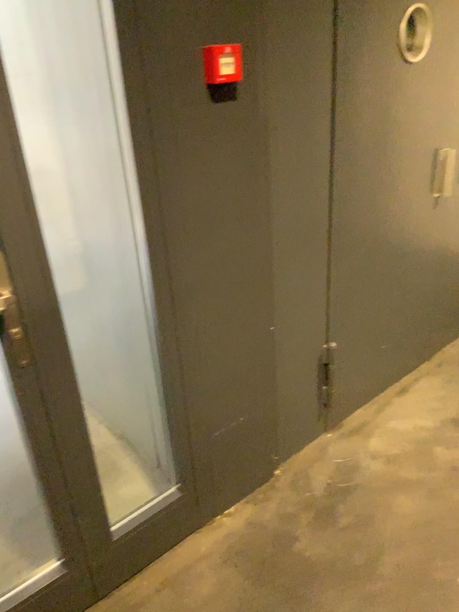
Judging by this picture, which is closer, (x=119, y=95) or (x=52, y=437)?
(x=119, y=95)

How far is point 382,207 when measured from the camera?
82.1 inches

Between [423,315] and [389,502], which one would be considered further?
[423,315]

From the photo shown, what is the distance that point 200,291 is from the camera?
1.51 m

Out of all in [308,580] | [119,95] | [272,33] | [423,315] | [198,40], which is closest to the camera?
[119,95]

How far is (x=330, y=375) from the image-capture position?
7.15 feet

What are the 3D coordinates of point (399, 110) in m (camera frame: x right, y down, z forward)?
(0.67, -0.74, 1.98)

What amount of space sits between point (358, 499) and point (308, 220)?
105 centimetres

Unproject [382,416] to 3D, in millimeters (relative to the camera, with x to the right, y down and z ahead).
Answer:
(708, 536, 2330)

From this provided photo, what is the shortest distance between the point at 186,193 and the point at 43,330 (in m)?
0.51

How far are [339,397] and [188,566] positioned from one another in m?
0.98

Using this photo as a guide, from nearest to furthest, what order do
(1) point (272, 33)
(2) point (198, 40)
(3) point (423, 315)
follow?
(2) point (198, 40), (1) point (272, 33), (3) point (423, 315)

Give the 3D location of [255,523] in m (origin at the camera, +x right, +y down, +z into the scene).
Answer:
(0.10, 0.81, 1.82)

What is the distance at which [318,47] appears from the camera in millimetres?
1578

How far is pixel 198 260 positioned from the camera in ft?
4.83

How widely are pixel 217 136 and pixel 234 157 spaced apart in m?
0.09

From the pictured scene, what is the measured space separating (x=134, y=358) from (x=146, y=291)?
0.53m

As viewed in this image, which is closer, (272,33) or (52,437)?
(52,437)

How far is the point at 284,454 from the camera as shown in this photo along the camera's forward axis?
6.84 feet

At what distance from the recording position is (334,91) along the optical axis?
66.6 inches

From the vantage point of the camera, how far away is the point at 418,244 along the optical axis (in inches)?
93.7

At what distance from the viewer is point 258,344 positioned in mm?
1783

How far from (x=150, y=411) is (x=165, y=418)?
271 millimetres
